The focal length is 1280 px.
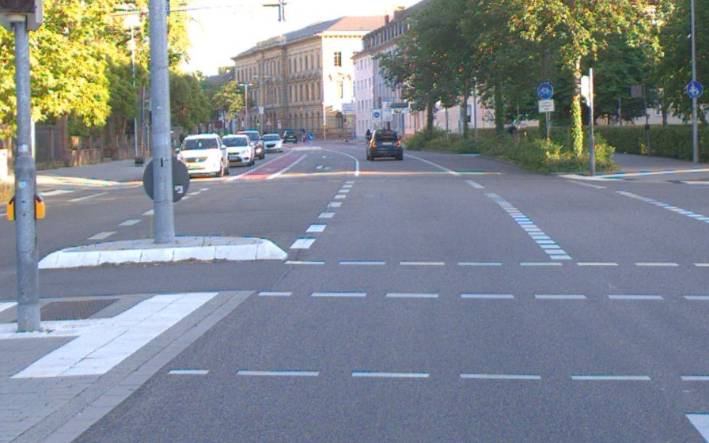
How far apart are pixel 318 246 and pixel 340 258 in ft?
5.43

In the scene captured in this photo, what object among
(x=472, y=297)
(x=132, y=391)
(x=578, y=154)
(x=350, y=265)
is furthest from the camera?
(x=578, y=154)

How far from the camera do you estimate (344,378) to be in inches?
314

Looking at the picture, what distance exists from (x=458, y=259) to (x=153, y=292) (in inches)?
168

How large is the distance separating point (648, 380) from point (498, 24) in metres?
38.5

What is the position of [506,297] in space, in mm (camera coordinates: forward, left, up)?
(11875, -1414, -676)

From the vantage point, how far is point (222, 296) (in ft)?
39.7

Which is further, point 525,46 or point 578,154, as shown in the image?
point 525,46

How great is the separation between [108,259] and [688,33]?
40.3m

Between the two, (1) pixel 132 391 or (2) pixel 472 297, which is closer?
(1) pixel 132 391

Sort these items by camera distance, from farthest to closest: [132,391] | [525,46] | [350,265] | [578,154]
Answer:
[525,46] → [578,154] → [350,265] → [132,391]

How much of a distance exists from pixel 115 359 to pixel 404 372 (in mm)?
1997

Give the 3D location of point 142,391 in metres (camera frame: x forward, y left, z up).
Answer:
(7.73, 1.24, -0.94)

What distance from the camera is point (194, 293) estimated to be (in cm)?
1220

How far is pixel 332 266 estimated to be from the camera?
48.3 ft

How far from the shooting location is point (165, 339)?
9.47 m

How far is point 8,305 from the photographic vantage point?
39.9 feet

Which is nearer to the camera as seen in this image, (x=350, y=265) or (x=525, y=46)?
(x=350, y=265)

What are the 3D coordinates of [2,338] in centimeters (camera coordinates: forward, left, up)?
(992, 263, -83)

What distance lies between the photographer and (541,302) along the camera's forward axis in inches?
454

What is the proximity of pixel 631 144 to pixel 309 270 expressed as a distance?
156 ft

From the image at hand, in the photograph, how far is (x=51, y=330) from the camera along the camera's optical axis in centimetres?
1020

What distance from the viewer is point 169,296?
12.2 meters
